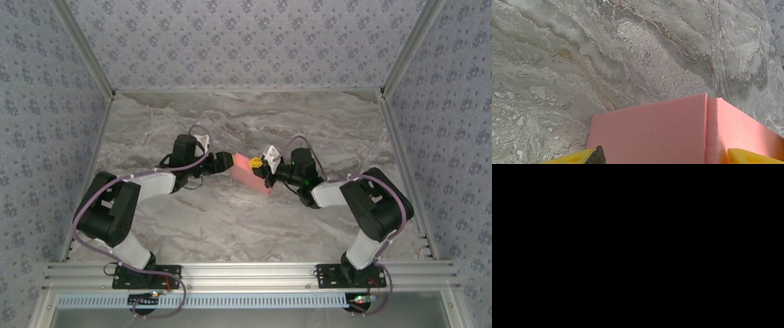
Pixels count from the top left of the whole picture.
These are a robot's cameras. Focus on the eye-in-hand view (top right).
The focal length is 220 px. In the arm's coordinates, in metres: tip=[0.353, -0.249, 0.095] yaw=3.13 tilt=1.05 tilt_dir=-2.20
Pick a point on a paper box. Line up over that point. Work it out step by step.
Paper box: at (656, 140)
Spot straight below the gripper: (577, 158)
Offset right in the picture ≈ 0.008 m
Offset up in the picture ≈ 0.010 m
Picture right, in the arm's axes = (cos(yaw), sin(yaw)) = (cos(3.13), sin(3.13)) = (-1.000, 0.012)
Picture up, in the arm's axes = (-sin(yaw), cos(yaw)) = (-0.012, -1.000)
Move = offset right * picture right + offset up * picture up = 0.008 * (-1.000, 0.012) + 0.010 * (-0.012, -1.000) = (-0.008, -0.010) m
Target = tip + move = (0.353, -0.249) + (-0.008, -0.010) = (0.345, -0.259) m
Length of the move = sqrt((-0.008)^2 + (-0.010)^2) = 0.013 m
Lined up already (within 0.02 m)? 0.013 < 0.02, so yes
